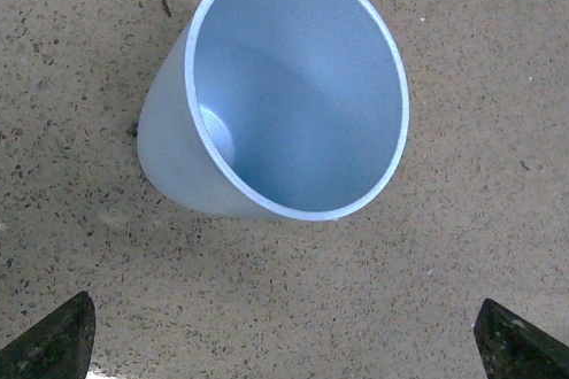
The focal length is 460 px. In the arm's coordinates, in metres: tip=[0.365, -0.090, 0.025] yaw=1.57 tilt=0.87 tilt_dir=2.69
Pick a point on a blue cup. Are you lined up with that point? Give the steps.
Blue cup: pixel (301, 95)
Spot straight below the gripper: (133, 322)
Offset right in the picture ≈ 0.045 m
Offset up in the picture ≈ 0.093 m
Picture right, in the arm's axes = (cos(yaw), sin(yaw)) = (cos(1.57), sin(1.57)) = (0.001, 1.000)
Picture up, in the arm's axes = (-sin(yaw), cos(yaw)) = (-1.000, 0.001)
Move = offset right × picture right + offset up × picture up = 0.045 × (0.001, 1.000) + 0.093 × (-1.000, 0.001) = (-0.093, 0.045) m
New position = tip + move = (0.365, -0.090) + (-0.093, 0.045) = (0.272, -0.045) m
Length of the move = √((-0.093)² + 0.045²) = 0.103 m
Lined up (within 0.02 m)? 0.103 ≥ 0.02, so no
